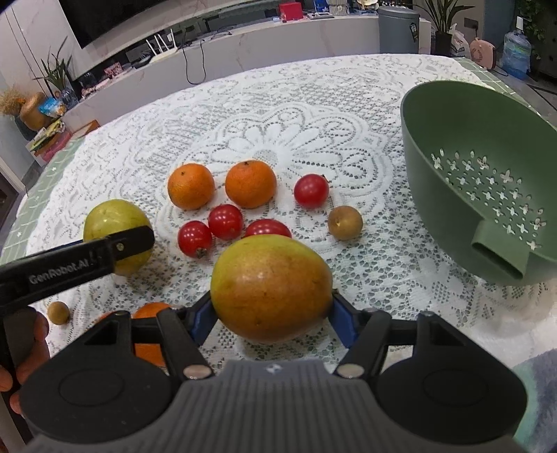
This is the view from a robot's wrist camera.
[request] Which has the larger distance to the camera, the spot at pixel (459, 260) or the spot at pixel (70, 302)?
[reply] the spot at pixel (70, 302)
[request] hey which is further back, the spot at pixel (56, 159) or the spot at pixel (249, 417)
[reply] the spot at pixel (56, 159)
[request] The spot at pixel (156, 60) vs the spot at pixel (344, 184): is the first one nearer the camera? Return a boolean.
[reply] false
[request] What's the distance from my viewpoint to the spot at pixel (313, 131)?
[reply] 29 cm
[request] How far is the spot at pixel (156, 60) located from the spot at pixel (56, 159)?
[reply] 121 cm
